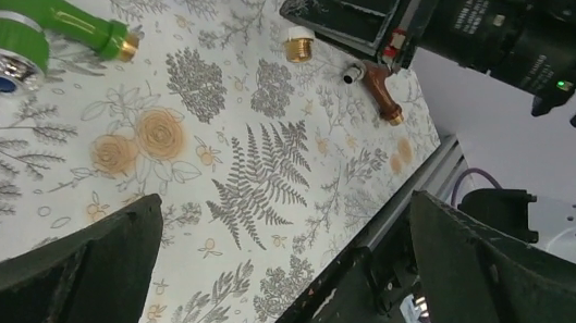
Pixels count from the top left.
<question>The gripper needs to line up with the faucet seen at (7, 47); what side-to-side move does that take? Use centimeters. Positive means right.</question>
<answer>-13.9</answer>
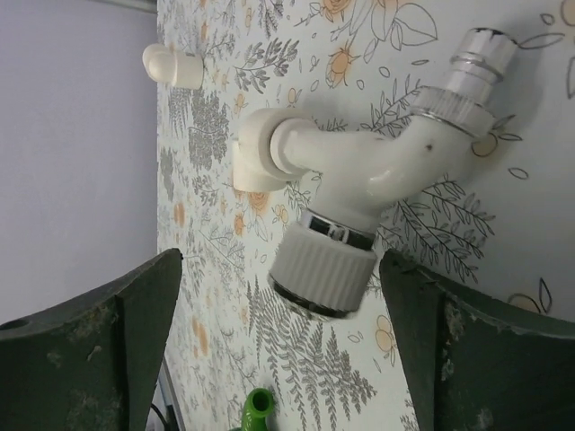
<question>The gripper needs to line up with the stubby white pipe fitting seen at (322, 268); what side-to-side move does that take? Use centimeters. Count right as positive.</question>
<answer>+1.4</answer>
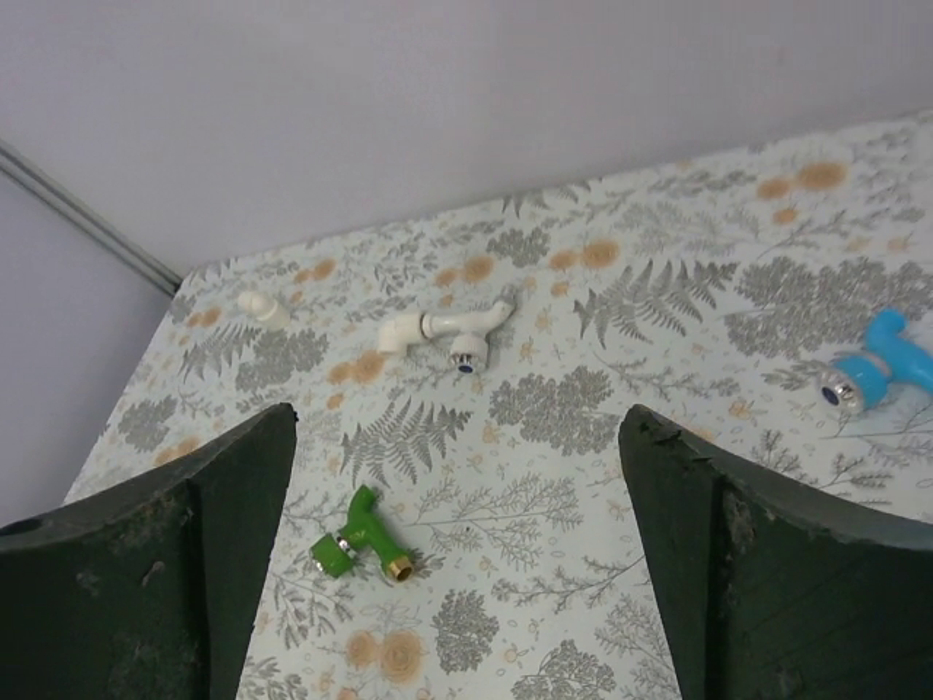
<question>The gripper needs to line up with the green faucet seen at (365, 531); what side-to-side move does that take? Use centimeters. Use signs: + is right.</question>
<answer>-8.6</answer>
